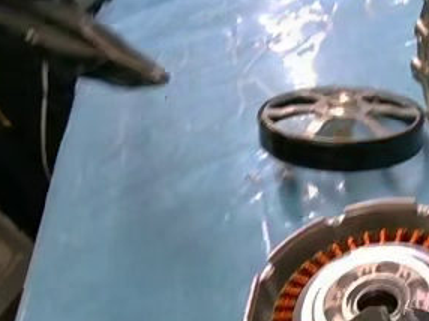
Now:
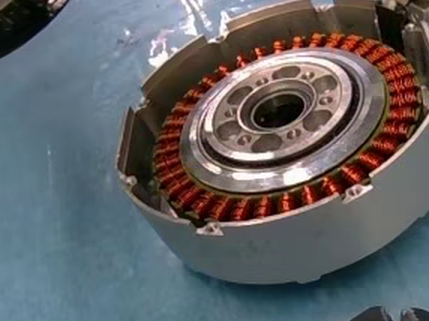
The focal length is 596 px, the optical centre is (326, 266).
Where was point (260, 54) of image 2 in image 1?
[367, 240]
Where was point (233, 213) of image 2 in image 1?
out of view
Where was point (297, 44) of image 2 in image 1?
[400, 236]
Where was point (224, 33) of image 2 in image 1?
[340, 217]
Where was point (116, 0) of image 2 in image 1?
[248, 138]
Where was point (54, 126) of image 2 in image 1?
[186, 252]
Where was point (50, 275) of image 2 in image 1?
out of view
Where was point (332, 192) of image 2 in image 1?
out of view
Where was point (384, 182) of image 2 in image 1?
out of view
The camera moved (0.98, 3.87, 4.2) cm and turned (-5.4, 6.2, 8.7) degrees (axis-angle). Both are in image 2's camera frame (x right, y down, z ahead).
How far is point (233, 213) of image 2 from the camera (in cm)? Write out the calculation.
Match in image 1: out of view, so can't triangulate
Depth ≈ 15.5 cm
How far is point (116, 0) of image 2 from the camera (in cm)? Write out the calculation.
Match in image 1: (248, 138)
Lens distortion: small
Without the rotation = (248, 138) rotated by (5.4, -6.2, -8.7) degrees = (155, 94)
Disparity in y = 94 - 0 = 94 px
Pixels from centre = 94 - 266 = -172 px
Depth = (focal length × move down - pixels from centre × move ahead) / disparity = (596 × 3.87 - (-172) × 4.2) / 94 = (2306.52 - (-722.4)) / 94 = 3028.92 / 94 = 32.2 cm
